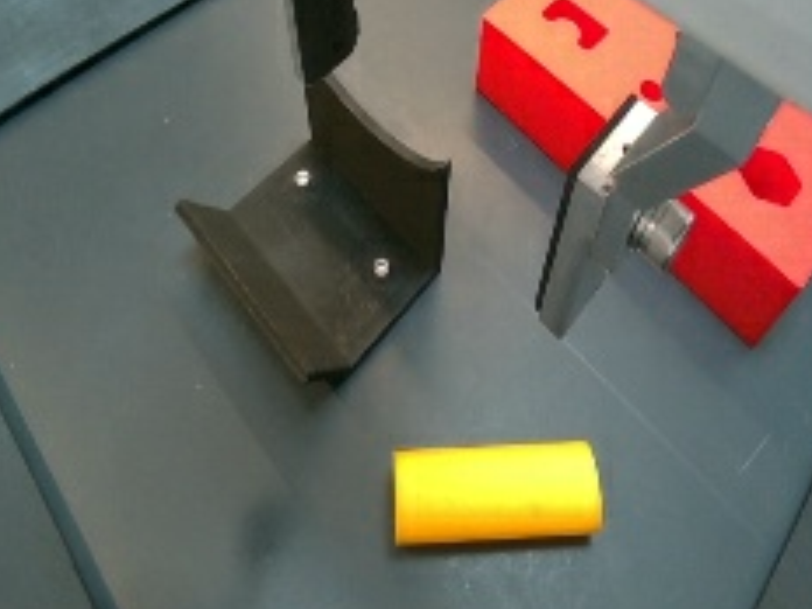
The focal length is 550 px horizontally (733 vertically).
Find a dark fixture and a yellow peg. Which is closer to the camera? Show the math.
Dark fixture: at (320, 246), depth ≈ 34.2 cm
Yellow peg: at (498, 495), depth ≈ 26.1 cm
Depths: 26.1 < 34.2
Closer: yellow peg
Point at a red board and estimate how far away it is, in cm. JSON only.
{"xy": [582, 57], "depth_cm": 35.8}
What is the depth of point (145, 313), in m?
0.33
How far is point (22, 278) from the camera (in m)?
0.34
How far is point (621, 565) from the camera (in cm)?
26.9
